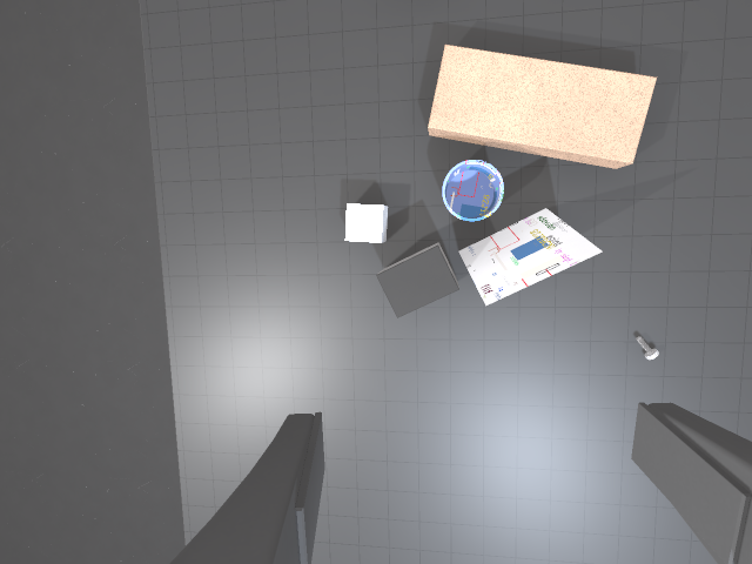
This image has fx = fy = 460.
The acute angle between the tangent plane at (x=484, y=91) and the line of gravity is 90°.
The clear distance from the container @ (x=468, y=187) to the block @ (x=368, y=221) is 54 mm.
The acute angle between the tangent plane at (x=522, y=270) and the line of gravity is 20°.
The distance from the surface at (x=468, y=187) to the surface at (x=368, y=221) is 101 mm.
